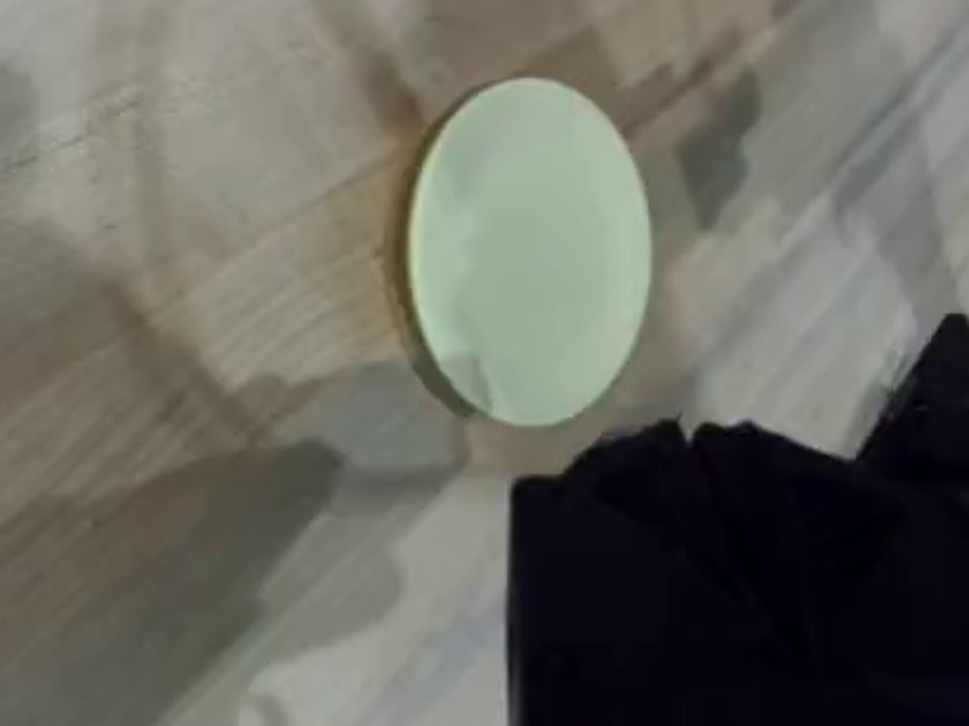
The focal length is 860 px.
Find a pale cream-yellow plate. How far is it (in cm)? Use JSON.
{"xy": [531, 206], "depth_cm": 28.7}
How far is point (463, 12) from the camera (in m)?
0.266
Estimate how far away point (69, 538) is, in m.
0.200
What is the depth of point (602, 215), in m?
0.310
